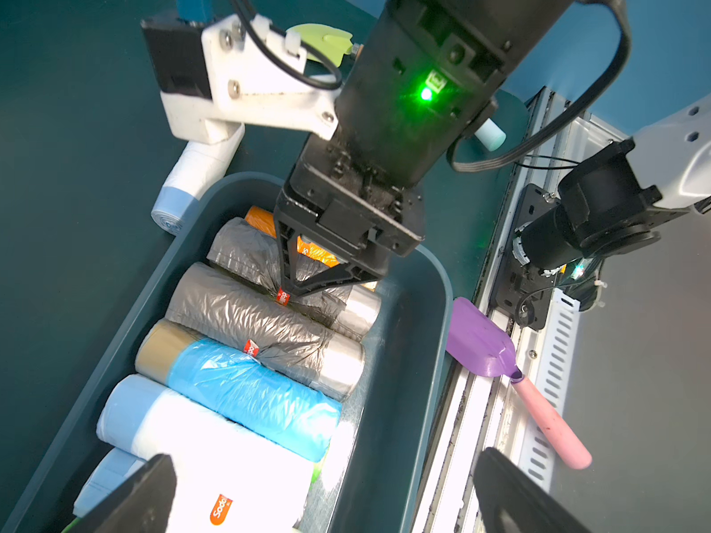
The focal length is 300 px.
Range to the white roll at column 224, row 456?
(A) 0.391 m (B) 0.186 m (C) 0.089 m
B
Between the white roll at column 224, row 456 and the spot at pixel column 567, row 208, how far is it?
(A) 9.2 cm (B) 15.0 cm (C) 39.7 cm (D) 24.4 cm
C
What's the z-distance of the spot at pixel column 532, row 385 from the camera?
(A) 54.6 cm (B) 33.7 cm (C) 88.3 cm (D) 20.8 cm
B
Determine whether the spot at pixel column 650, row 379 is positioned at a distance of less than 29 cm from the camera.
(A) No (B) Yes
A
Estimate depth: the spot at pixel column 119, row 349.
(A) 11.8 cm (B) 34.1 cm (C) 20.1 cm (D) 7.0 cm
C
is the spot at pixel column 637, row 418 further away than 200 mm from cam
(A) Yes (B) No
A
